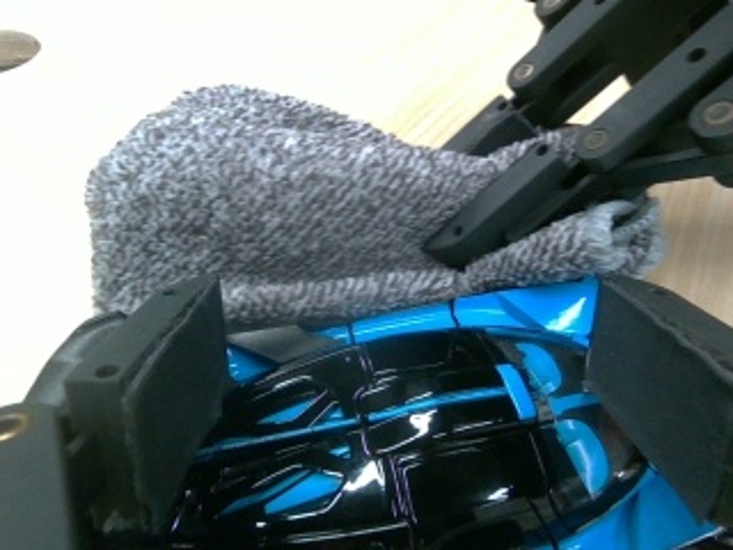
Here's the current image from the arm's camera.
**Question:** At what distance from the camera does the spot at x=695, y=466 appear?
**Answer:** 0.065 meters

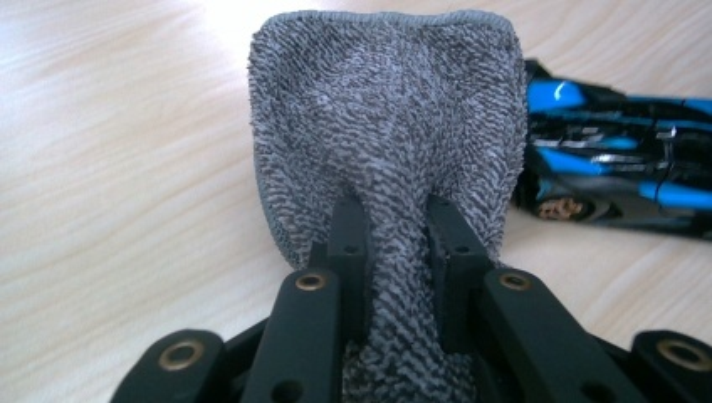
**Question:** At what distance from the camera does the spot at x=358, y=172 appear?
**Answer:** 0.091 meters

